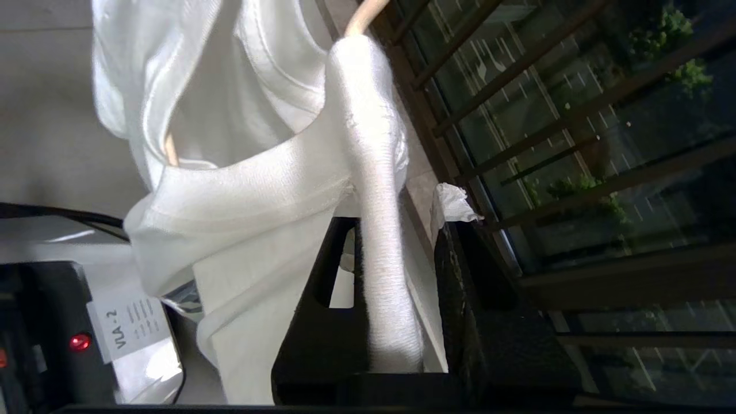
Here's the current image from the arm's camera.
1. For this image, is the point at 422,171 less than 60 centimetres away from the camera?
No
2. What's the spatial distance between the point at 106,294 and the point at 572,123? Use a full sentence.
The actual distance between the point at 106,294 and the point at 572,123 is close to 828 millimetres.
